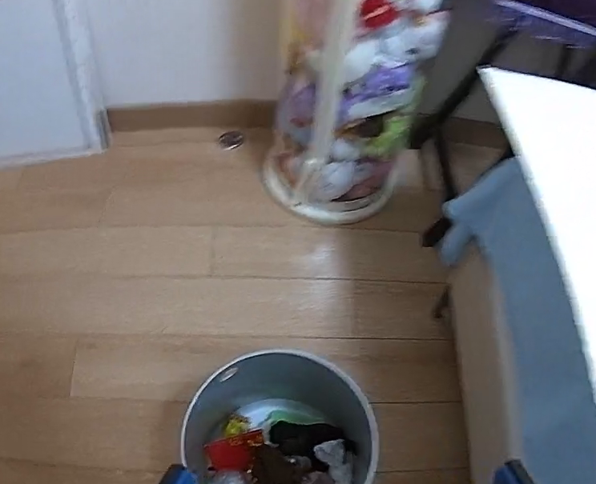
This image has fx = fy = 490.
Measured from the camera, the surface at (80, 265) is 94.9 centimetres away.
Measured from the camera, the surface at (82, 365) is 83.0 centimetres away.
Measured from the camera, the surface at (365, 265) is 97.4 centimetres away.
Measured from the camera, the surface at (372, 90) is 77.3 centimetres away.
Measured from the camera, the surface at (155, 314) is 89.3 centimetres away.
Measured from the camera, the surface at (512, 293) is 55.1 centimetres away.
